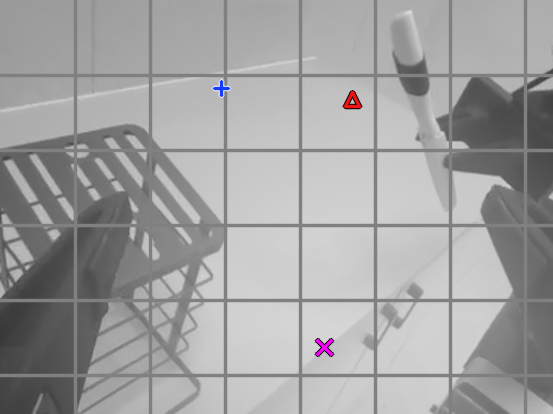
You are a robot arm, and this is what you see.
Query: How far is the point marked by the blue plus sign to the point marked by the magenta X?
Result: 63.5 cm.
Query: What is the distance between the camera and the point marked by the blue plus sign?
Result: 98.5 cm.
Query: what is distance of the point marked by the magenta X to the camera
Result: 52.4 cm.
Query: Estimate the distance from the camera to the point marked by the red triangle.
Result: 113.0 cm.
